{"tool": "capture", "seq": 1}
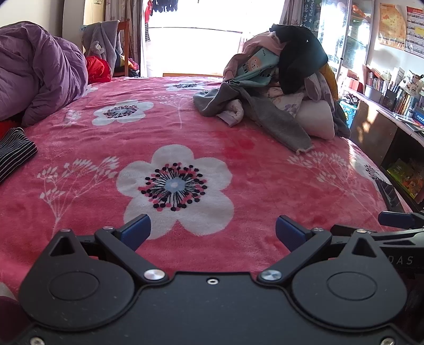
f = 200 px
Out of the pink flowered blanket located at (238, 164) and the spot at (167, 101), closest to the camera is the pink flowered blanket located at (238, 164).
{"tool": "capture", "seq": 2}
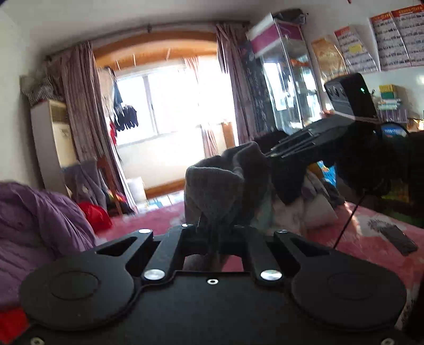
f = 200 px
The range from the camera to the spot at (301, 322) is 4.0 cm.
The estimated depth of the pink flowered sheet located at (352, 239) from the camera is 50.2 cm.
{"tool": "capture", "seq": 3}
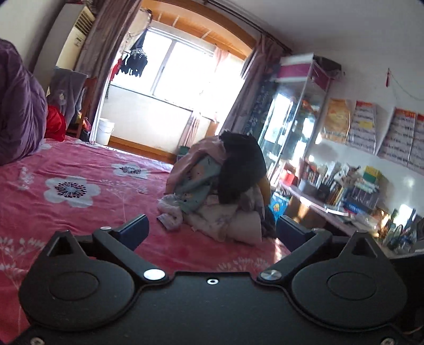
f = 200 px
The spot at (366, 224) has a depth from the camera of 103.8 cm.
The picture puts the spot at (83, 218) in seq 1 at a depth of 25.4 cm.
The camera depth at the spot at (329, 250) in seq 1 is 7.7 cm.
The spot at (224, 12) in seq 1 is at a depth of 256.9 cm.
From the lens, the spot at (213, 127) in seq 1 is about 52.5 cm away.
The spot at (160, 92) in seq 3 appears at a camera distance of 325.9 cm.
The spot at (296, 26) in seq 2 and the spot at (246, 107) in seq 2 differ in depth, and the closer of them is the spot at (296, 26) in seq 2.
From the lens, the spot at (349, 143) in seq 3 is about 148.4 cm away.
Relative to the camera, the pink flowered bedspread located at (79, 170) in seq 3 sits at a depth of 69.5 cm.
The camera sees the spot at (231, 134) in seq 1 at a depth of 50.0 cm.
